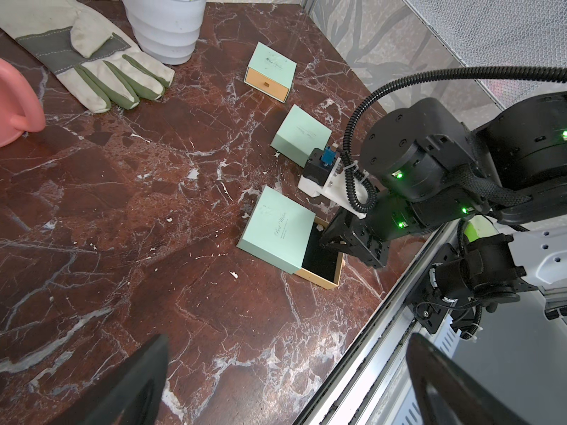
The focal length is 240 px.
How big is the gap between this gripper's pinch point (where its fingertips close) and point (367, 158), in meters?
0.172

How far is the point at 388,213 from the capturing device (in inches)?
10.43

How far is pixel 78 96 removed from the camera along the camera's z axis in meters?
0.343

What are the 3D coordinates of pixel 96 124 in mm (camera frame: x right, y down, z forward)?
(-267, -119, 346)

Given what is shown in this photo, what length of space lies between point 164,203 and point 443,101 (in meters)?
0.692

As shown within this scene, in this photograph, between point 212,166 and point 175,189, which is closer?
point 175,189

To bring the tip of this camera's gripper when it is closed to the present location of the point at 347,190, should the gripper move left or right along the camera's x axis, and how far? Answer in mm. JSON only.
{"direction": "right", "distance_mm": 72}

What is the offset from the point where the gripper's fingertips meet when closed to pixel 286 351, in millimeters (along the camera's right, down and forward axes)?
(2, 124, 224)

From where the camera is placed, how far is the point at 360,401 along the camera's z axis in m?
0.328

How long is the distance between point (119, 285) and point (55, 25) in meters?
0.397

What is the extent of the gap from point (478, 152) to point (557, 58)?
47.6cm

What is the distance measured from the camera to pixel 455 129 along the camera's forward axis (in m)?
0.184

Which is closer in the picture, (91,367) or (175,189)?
(91,367)

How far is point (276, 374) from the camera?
304mm

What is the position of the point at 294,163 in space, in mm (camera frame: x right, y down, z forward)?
(22, -90, 461)

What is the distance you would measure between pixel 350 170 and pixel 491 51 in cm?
51.2

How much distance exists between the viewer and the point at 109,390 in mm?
68

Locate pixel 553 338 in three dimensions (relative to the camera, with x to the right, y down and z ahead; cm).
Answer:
(62.3, 27.2, 53.8)

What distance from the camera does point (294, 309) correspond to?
0.346 meters

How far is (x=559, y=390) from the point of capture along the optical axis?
18.86 inches

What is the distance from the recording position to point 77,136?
0.329 meters

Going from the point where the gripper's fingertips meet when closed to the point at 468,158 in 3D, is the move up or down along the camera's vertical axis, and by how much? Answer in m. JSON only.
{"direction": "up", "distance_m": 0.090}

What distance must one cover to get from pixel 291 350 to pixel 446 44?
2.052 feet

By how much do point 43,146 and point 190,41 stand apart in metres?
0.268

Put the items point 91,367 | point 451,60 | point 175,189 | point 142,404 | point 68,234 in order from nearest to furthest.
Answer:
point 142,404 → point 91,367 → point 68,234 → point 175,189 → point 451,60

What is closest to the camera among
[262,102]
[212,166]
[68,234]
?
[68,234]

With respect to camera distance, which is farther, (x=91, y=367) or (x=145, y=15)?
(x=145, y=15)
